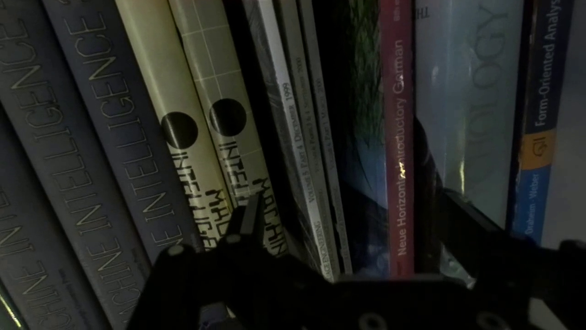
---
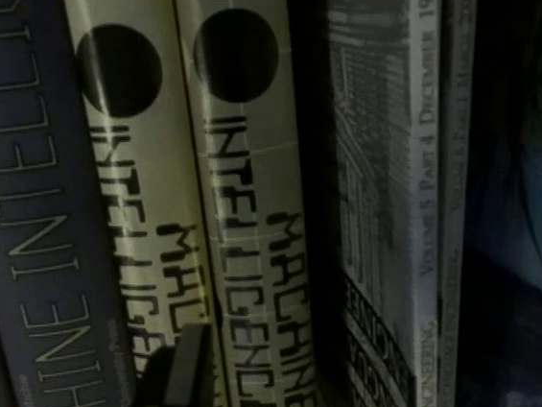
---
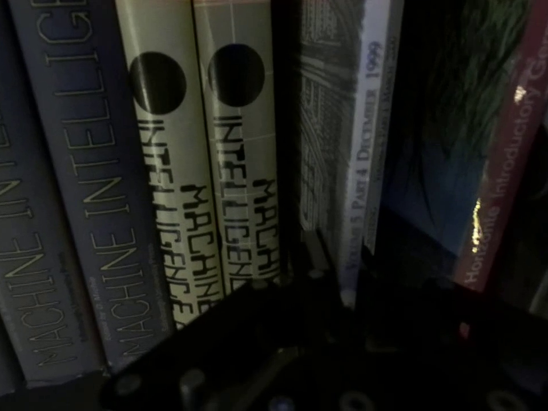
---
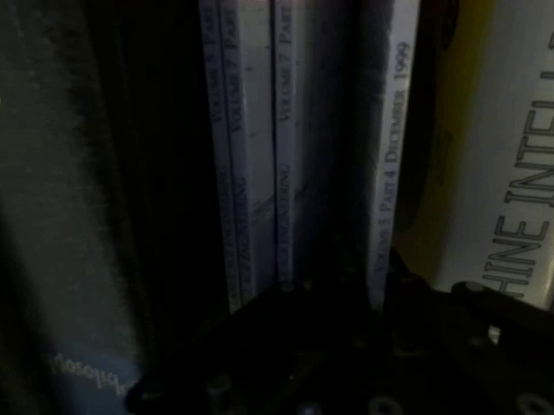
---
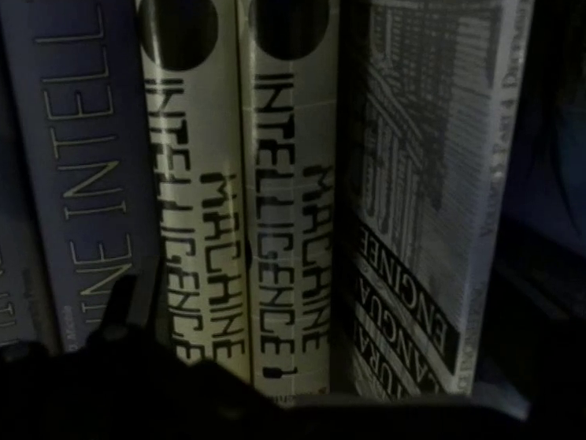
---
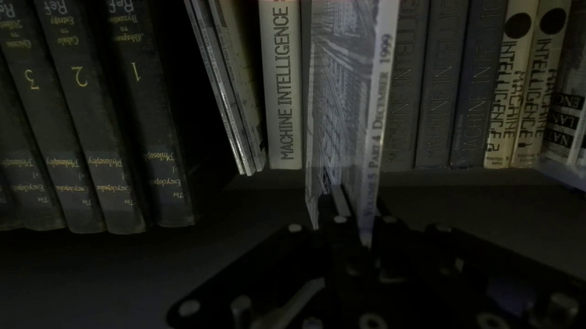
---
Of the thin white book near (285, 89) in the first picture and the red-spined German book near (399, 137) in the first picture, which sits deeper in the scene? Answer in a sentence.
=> My answer is the red-spined German book.
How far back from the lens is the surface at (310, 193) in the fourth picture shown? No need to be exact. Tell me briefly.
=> About 12 centimetres from the camera.
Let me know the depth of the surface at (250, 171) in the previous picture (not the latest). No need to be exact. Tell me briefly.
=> Depth: 17 centimetres.
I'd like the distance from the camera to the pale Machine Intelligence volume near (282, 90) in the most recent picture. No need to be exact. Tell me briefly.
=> Maybe 34 centimetres.
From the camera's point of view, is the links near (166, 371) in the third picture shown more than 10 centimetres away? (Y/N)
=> N
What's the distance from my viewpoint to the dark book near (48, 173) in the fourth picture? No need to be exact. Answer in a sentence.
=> I'd say 8 centimetres.
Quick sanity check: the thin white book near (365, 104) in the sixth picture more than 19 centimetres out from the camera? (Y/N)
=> N
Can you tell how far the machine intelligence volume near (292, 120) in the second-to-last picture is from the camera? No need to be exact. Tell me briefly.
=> 16 centimetres.
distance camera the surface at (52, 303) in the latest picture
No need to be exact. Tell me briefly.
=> 33 centimetres.
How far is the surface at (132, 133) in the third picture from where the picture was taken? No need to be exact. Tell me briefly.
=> About 16 centimetres from the camera.
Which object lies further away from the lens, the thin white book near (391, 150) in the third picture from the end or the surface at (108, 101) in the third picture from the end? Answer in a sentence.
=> That would be the thin white book near (391, 150) in the third picture from the end.
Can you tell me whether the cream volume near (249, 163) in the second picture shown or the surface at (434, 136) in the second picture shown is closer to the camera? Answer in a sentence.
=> The surface at (434, 136) in the second picture shown is closer.
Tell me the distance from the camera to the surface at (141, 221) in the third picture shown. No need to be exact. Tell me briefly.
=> Depth: 17 centimetres.
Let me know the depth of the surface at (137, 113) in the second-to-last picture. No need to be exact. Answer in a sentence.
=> I'd estimate 15 centimetres.
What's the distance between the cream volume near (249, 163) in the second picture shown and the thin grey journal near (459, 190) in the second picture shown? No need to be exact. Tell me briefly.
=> Estimated: 6 centimetres.
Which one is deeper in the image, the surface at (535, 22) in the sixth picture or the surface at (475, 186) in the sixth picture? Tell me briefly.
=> The surface at (475, 186) in the sixth picture, by depth.
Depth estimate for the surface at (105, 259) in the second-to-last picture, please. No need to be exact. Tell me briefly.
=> Roughly 16 centimetres from the viewpoint.
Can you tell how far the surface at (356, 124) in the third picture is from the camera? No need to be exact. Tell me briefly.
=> 11 centimetres, roughly.
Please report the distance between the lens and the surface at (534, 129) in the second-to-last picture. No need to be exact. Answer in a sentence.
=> The depth is 17 centimetres.
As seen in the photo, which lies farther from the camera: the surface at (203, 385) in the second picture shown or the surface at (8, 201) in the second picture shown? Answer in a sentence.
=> The farther one is the surface at (8, 201) in the second picture shown.
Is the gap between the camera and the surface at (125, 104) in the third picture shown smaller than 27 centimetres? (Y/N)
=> Y
